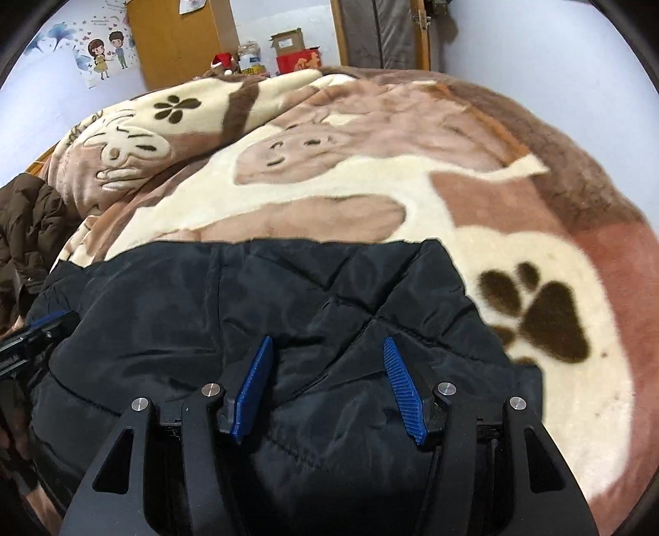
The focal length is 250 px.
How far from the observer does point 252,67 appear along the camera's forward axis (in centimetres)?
161.1

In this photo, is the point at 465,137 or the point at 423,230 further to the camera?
the point at 465,137

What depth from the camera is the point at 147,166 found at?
0.433m

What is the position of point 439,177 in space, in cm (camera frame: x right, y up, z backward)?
(14.1, 12.6, -27.8)

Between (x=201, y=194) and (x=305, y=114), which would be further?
(x=305, y=114)

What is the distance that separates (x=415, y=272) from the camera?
0.504 feet

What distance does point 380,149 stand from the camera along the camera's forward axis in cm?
35.1

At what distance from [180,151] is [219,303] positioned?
0.505 meters

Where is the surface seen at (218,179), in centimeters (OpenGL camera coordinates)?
(-19.4, 17.4, -40.0)

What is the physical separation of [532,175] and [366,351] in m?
0.328

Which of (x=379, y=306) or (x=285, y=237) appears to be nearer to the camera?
(x=379, y=306)

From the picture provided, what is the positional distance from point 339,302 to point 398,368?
2.54 inches

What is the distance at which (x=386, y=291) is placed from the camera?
0.152m

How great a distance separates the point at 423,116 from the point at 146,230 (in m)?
0.580

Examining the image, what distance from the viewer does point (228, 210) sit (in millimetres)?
322

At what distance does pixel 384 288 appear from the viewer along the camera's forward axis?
0.152m

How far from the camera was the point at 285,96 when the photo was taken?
1.751 ft
